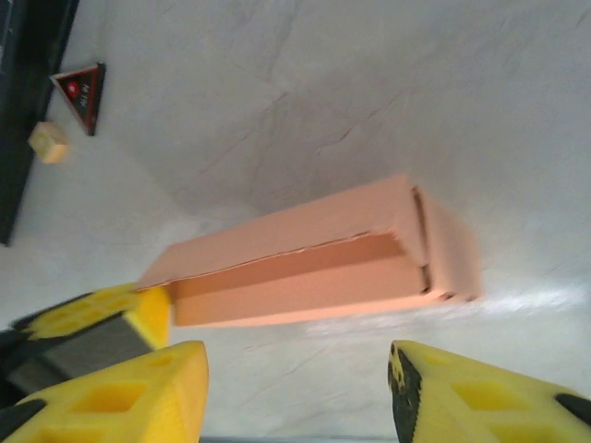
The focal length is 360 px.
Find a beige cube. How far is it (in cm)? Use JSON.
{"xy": [49, 140], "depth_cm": 36.1}
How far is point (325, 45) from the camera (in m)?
0.242
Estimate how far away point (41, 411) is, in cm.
6.0
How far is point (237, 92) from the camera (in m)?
0.277
